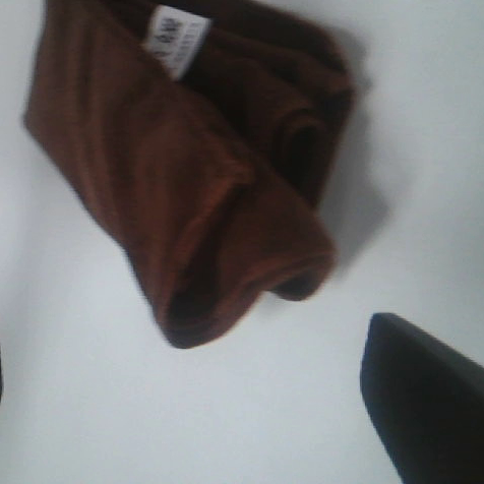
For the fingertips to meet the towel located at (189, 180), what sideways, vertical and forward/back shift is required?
5 mm right, 24 mm up and 65 mm forward, gripper frame.
